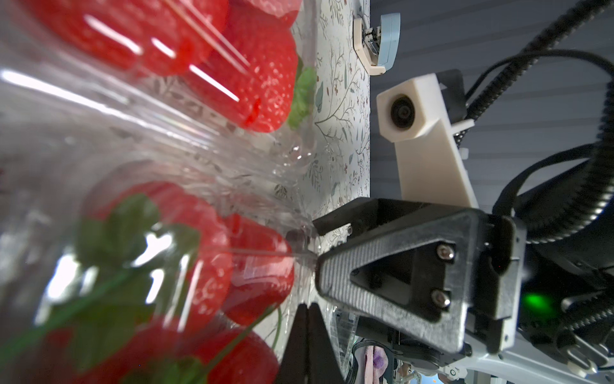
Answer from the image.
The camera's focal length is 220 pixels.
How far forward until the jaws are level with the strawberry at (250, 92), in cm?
Around 3cm forward.
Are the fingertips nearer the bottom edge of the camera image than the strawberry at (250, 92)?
Yes.
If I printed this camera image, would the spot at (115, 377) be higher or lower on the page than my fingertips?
In the camera image, the spot at (115, 377) appears lower than the fingertips.
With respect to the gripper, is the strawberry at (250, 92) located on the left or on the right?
For the strawberry at (250, 92), it's left.
